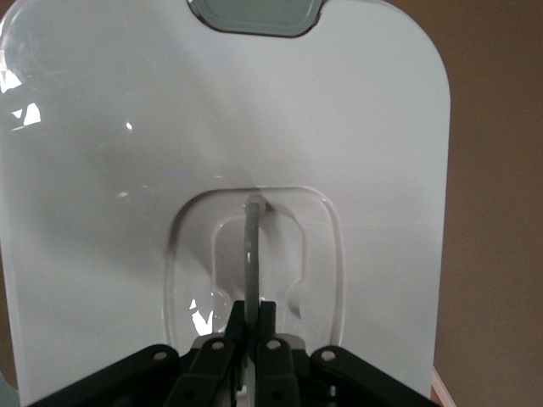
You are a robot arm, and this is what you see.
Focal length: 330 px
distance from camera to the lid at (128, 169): 157 mm
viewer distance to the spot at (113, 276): 160 mm
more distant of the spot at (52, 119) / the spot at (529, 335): the spot at (529, 335)
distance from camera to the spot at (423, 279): 196 mm
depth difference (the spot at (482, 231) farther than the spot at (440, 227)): 289 mm
